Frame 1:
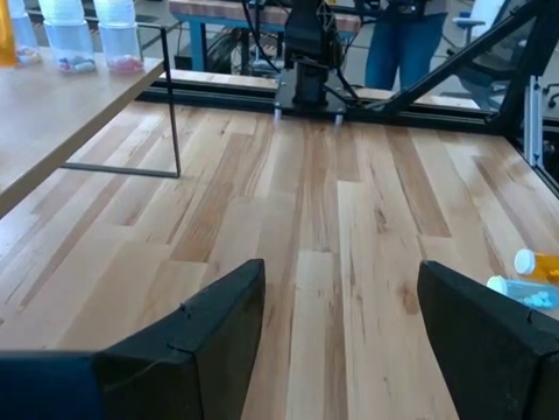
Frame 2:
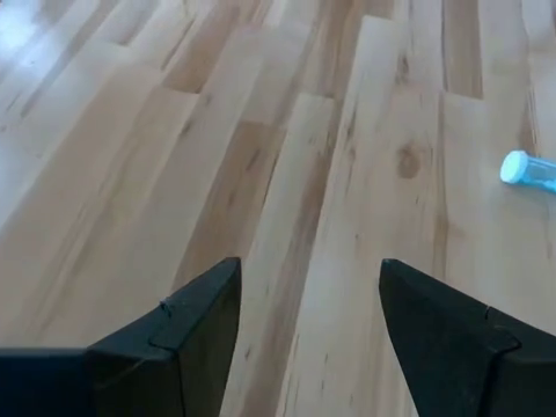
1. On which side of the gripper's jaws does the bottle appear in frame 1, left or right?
right
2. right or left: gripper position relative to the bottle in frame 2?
left
